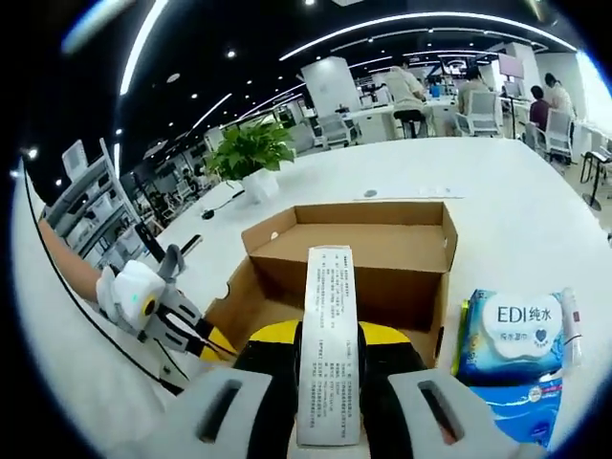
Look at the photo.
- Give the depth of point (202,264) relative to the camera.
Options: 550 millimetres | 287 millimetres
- 550 millimetres
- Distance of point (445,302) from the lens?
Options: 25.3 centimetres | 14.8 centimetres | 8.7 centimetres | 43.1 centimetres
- 14.8 centimetres
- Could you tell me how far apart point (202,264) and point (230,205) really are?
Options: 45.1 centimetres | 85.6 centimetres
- 45.1 centimetres
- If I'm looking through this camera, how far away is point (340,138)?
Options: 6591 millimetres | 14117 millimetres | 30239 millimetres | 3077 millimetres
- 3077 millimetres
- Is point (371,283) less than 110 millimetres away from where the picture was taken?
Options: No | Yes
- No
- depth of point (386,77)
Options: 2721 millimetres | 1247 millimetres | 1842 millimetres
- 1842 millimetres
